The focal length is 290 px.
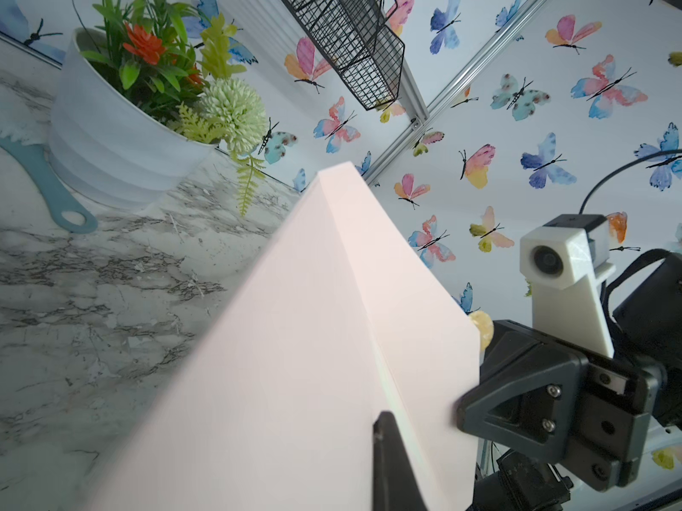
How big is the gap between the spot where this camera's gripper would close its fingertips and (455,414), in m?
0.075

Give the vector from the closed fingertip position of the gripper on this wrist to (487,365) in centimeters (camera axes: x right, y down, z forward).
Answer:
(7.9, 0.9, 6.9)

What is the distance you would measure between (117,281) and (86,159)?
0.346ft

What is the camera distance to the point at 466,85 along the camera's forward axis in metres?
0.815

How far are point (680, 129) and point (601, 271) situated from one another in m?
0.765

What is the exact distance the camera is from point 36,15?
15.69 inches

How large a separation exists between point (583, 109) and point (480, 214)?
1.076 ft

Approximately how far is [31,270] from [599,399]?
383 millimetres

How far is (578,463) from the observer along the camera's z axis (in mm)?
143

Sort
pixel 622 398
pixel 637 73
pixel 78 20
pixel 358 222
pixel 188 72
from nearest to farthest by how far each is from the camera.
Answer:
pixel 358 222 < pixel 622 398 < pixel 188 72 < pixel 78 20 < pixel 637 73

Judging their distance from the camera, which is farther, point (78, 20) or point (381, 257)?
point (78, 20)

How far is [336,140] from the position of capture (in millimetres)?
788

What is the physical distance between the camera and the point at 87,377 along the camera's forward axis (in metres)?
0.214

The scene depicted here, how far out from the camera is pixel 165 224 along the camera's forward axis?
0.357 meters

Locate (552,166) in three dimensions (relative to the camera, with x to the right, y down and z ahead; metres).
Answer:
(0.540, -0.213, 0.688)

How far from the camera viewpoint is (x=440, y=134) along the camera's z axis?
0.853 m

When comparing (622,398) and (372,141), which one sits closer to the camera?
(622,398)

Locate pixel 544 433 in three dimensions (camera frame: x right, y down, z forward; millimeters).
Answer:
(111, 91, 145)

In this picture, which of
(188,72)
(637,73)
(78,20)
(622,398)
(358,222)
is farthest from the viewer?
(637,73)

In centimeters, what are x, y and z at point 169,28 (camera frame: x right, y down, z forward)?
(-14.9, -18.7, 26.9)

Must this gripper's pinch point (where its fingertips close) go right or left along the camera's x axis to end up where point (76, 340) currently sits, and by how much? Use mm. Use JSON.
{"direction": "left", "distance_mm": 197}

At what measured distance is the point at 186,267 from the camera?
338mm

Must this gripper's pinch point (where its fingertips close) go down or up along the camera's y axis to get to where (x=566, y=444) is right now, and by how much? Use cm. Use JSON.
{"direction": "down", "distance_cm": 4.7}

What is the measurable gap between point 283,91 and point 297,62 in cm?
5.9

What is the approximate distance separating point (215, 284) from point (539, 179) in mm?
779

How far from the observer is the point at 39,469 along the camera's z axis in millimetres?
172

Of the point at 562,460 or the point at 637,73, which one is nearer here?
the point at 562,460
